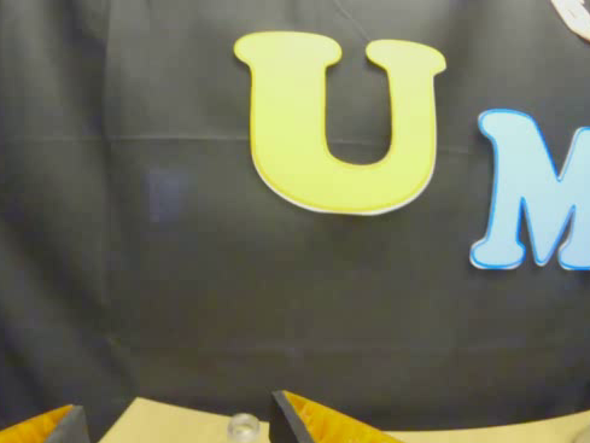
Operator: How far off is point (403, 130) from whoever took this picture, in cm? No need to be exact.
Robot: 61
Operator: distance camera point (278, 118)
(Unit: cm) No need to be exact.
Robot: 61
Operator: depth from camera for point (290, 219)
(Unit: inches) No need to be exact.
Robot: 25
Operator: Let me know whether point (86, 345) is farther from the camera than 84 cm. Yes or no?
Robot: no
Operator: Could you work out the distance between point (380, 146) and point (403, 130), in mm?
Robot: 50
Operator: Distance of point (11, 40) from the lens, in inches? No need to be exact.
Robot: 21
